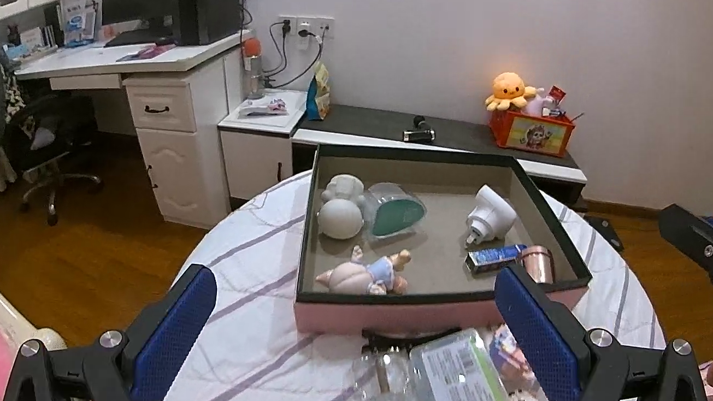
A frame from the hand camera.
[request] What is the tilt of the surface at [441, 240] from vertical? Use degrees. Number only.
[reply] 88
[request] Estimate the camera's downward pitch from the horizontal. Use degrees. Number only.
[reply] 38
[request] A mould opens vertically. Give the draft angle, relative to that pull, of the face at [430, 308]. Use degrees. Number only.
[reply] 5
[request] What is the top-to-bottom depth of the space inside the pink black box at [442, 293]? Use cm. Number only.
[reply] 5.1
